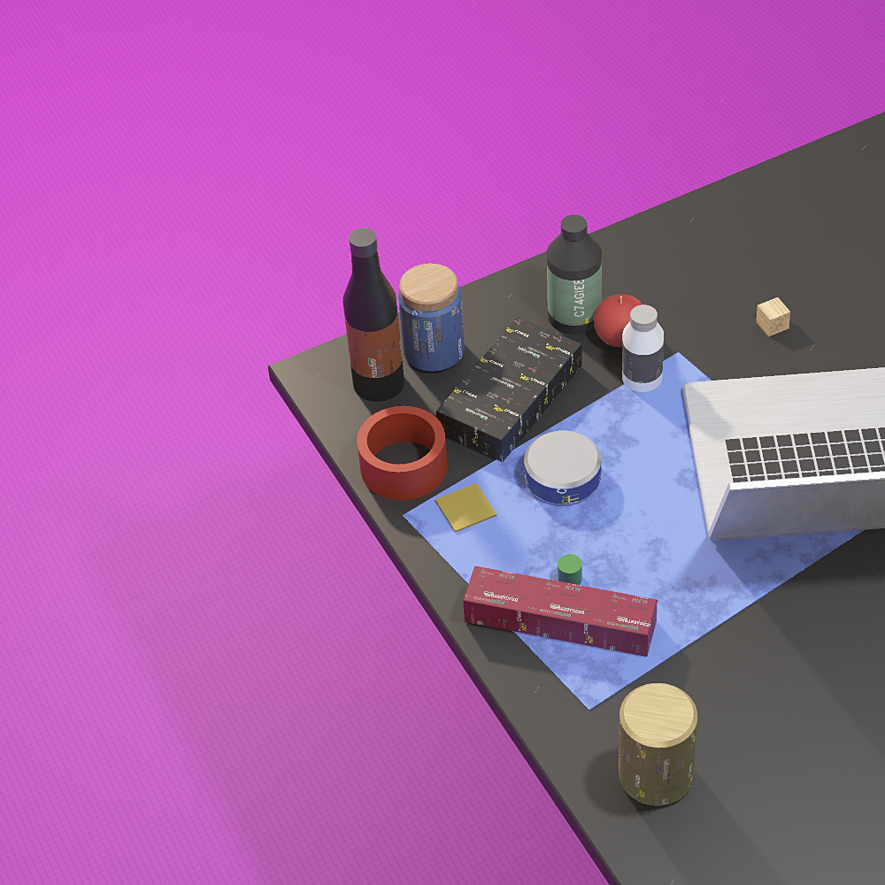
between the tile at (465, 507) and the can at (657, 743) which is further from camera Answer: The tile
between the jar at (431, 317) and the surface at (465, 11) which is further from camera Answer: The surface at (465, 11)
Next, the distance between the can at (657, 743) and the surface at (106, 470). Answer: 146 centimeters
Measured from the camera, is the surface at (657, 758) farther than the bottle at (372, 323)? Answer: No
